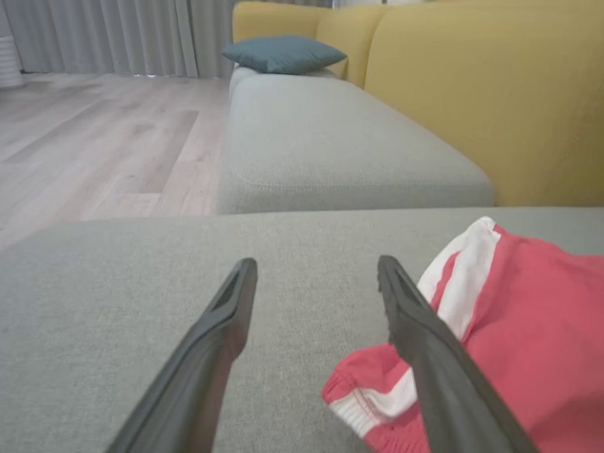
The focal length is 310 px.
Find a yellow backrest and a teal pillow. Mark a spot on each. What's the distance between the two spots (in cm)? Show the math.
Yellow backrest: pixel (531, 77), depth ≈ 58.3 cm
Teal pillow: pixel (288, 54), depth ≈ 142.6 cm
Offset in the image plane ≈ 78.0 cm
Depth offset = 142.6 - 58.3 = 84.3 cm
Total distance = sqrt(offset in the image plane^2 + depth offset^2) = sqrt(78.0^2 + 84.3^2) = 114.8 cm
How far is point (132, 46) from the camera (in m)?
2.896
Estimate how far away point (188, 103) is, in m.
2.223
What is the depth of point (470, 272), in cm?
22.8
